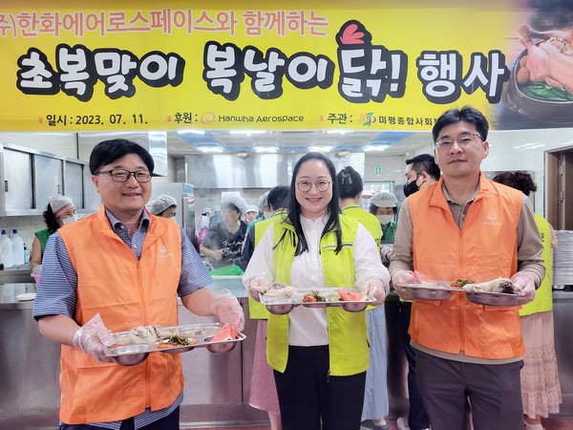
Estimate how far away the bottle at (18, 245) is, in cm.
330.0
